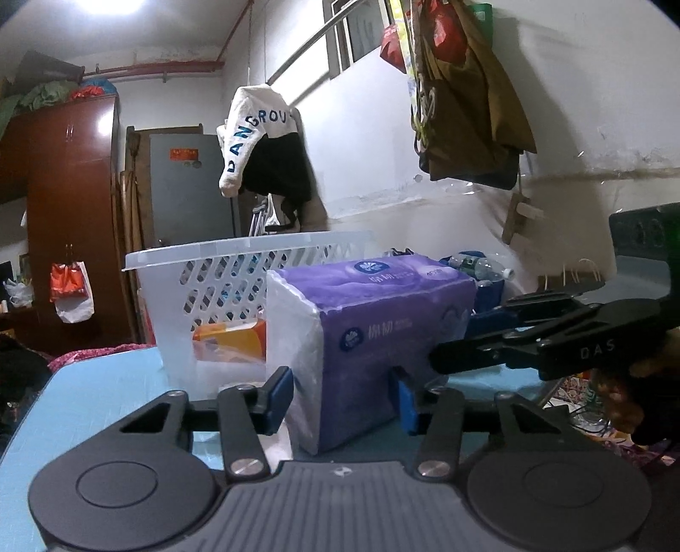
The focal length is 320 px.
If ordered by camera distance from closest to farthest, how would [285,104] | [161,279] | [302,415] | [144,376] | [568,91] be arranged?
[302,415] → [161,279] → [144,376] → [568,91] → [285,104]

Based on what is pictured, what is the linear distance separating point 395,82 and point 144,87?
2.759m

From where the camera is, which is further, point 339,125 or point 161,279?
point 339,125

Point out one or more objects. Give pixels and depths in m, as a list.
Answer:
- white perforated basket (237, 288): 0.290 m
- purple tissue pack (373, 335): 0.150 m

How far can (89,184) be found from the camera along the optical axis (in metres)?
1.686

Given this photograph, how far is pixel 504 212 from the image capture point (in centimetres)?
75.9

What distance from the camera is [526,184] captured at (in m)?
0.688

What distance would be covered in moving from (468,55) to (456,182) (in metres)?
0.397

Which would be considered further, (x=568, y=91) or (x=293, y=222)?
(x=293, y=222)

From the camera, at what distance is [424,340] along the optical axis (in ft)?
0.571

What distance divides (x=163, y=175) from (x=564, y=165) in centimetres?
276.2

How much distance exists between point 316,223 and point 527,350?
1482mm

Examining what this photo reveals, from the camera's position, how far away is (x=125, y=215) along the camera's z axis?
214.4 cm

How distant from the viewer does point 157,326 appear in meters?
0.264

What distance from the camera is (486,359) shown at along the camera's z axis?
6.20 inches

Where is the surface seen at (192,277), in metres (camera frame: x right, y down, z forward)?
(-0.131, -0.020, 0.261)

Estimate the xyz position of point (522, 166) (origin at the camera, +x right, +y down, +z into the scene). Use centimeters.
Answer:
(48.5, -35.5, 68.4)

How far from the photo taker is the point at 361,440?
18.6cm
